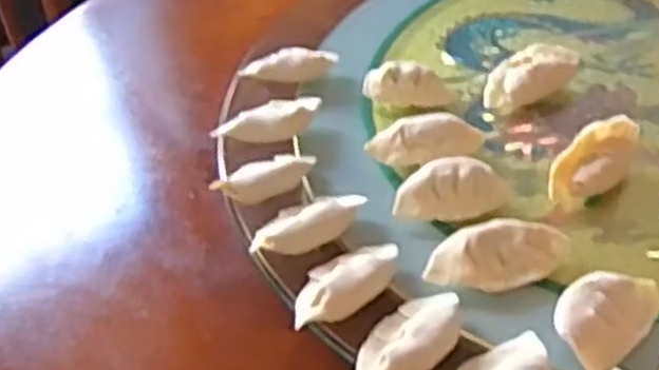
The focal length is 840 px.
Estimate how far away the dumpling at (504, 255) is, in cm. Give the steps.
Opposite edges: (436, 246), (561, 263)
Actual size ~ 7.0 cm
Size in the image = sqrt((561 - 436)**2 + (263 - 246)**2) = 126 px
Distance = focal length * actual size / size in the image = 840 * 7.0 / 126 = 46.7 cm
